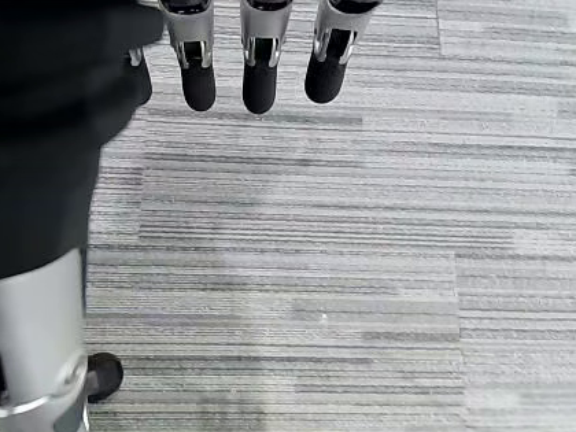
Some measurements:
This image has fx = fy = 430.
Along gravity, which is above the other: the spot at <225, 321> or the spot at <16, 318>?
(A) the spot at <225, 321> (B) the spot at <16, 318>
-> (B) the spot at <16, 318>
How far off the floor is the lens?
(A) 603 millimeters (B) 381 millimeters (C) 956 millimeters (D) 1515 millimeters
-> (A) 603 millimeters
